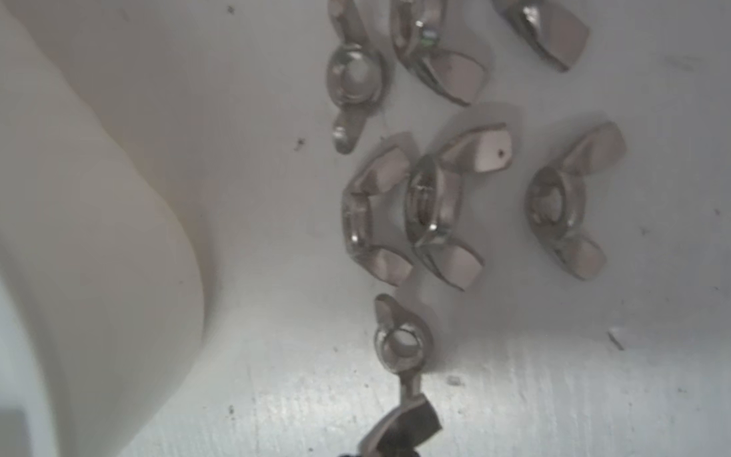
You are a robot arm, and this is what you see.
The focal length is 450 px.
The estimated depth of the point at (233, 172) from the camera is 12cm.
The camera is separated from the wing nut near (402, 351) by 12cm.
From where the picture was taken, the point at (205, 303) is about 13cm away.
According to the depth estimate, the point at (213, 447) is 14cm from the camera.
